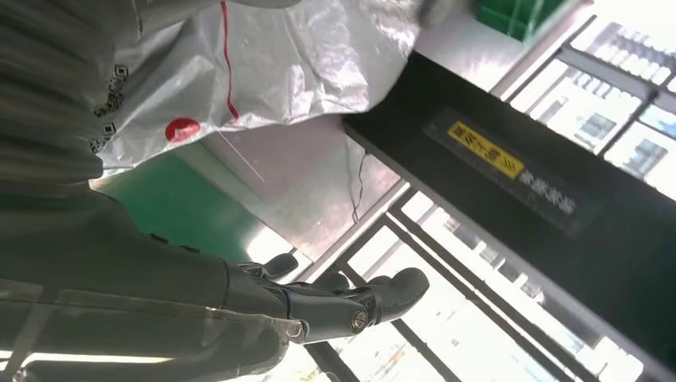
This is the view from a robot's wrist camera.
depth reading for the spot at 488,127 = 38 centimeters
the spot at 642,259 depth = 30 centimeters
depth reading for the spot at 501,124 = 37 centimeters
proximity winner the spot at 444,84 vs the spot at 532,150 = The spot at 532,150
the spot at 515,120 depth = 37 centimeters
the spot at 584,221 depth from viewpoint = 32 centimeters
